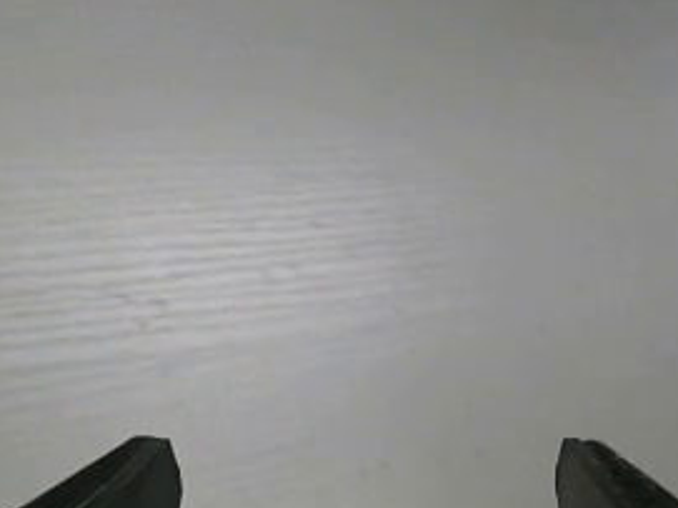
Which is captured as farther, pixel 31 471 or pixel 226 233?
pixel 226 233

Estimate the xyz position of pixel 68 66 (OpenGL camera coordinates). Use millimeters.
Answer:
(-79, 55, -300)

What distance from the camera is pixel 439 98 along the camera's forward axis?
351 mm

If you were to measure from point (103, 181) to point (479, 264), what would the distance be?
12.7 centimetres

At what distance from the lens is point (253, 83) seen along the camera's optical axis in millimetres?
323

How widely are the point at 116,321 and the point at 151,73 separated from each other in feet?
0.260

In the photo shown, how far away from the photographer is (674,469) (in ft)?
1.124

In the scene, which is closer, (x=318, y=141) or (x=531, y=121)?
(x=318, y=141)

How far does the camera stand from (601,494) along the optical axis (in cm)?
11.2

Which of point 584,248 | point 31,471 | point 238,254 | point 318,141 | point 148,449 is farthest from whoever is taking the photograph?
point 584,248

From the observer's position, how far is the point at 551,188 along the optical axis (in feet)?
1.177

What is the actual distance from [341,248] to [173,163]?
5.8 centimetres

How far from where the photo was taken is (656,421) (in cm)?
34.6

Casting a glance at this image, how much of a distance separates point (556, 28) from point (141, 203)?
0.598 feet

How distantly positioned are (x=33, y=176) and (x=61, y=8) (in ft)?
0.180

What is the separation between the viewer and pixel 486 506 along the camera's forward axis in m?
0.309

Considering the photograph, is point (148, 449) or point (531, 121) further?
point (531, 121)

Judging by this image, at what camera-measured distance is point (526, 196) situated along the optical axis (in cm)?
35.3

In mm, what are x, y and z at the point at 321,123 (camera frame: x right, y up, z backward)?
(-5, 42, -329)

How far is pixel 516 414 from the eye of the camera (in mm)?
324

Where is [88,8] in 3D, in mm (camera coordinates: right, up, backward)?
(-75, 73, -309)

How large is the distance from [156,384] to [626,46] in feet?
0.777

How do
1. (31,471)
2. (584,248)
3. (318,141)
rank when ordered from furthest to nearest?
(584,248), (318,141), (31,471)
